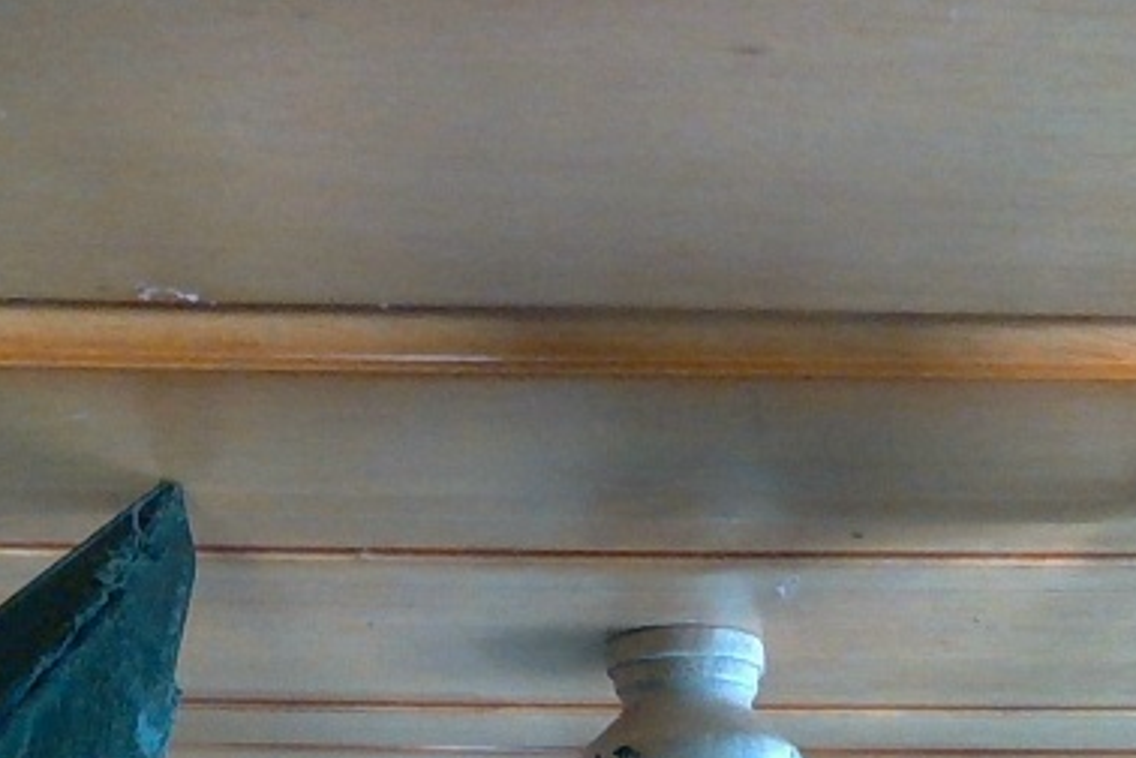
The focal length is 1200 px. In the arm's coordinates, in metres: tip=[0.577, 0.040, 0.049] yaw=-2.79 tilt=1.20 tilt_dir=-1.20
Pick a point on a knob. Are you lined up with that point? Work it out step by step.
Knob: pixel (689, 747)
Spot straight below the gripper: (654, 509)
Gap right in the image ≈ 0.005 m
Gap up in the image ≈ -0.008 m
Image right, in the arm's axes = (cos(yaw), sin(yaw)) = (cos(-2.79), sin(-2.79)) = (-0.939, -0.344)
Image up, in the arm's axes = (-sin(yaw), cos(yaw)) = (0.344, -0.939)
Move = gap right × image right + gap up × image up = 0.005 × (-0.939, -0.344) + (-0.008) × (0.344, -0.939) = (-0.007, 0.006) m
New position = tip + move = (0.577, 0.040) + (-0.007, 0.006) = (0.570, 0.046) m
Length of the move = √((-0.007)² + 0.006²) = 0.009 m
Lined up (within 0.02 m)? 0.009 < 0.02, so yes
